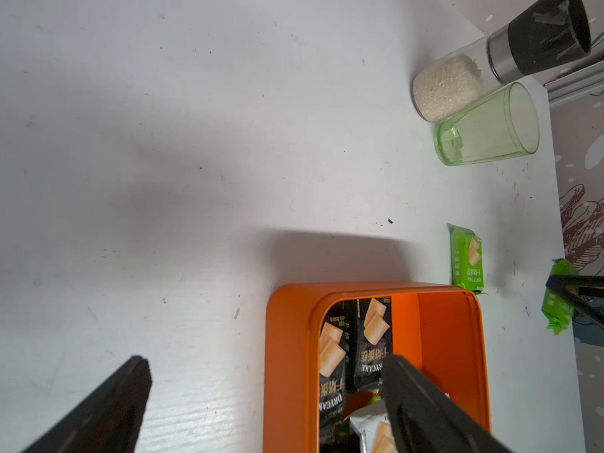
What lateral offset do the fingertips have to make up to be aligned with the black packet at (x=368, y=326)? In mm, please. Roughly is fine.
right by 79
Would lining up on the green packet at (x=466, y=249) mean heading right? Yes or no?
yes
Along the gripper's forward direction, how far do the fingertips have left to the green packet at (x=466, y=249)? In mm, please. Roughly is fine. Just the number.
198
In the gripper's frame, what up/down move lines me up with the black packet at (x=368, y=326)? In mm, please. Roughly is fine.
down by 70
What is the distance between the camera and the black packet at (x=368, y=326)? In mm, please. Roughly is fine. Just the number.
199
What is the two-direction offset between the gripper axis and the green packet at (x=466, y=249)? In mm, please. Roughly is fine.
right by 242 / down by 79
